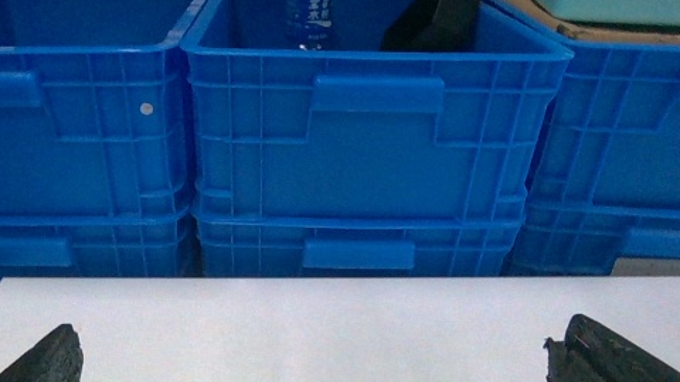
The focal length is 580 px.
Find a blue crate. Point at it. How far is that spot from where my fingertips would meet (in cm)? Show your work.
Where the fingertips would meet: at (321, 345), depth ≈ 10.0 cm
Blue crate: at (352, 132), depth ≈ 48.3 cm
Forward = object depth − fingertip depth = 48.3 − 10.0 = 38.3 cm
Right of the fingertips ≈ 5.8 cm
Down from the fingertips ≈ -9.4 cm
Distance = √(forward² + right² + down²) = √(38.3² + 5.8² + (-9.4)²) = 39.9 cm
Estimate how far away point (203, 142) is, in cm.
49.4
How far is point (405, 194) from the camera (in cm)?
51.6
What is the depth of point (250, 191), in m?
0.517
